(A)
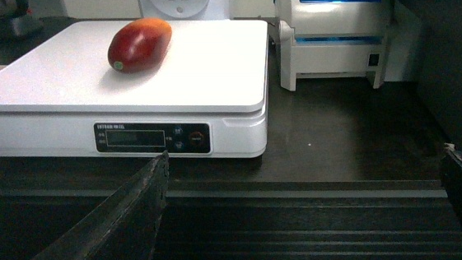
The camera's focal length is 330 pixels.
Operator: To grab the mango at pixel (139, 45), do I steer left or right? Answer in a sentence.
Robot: The lateral correction needed for the mango at pixel (139, 45) is to the left.
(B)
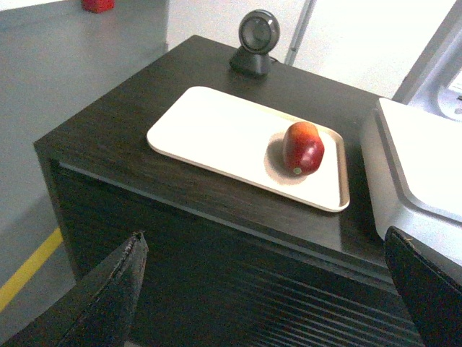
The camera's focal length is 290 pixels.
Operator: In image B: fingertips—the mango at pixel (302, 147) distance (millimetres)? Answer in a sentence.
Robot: From the end effector fingertips to the mango at pixel (302, 147) it is 323 millimetres.
